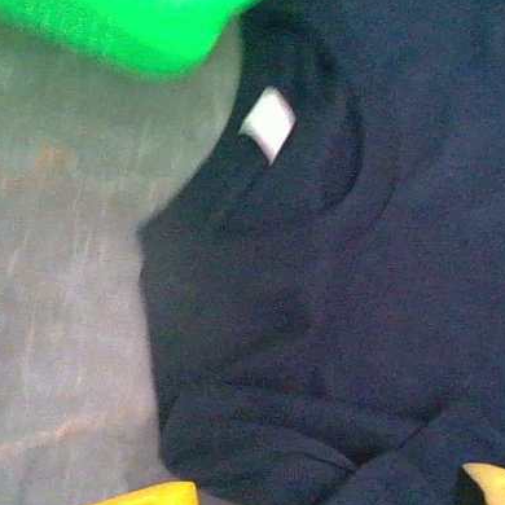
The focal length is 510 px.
**Suppose someone pokes the green basket near (150, 34) so it slides right in the picture; does it go away from the centre or toward the centre of the frame?
Options: toward the centre | away from the centre**
toward the centre

**To slide the navy cloth near (478, 263) away from the centre of the photo, which side of it should you push on, left or right?
Options: left | right**
left

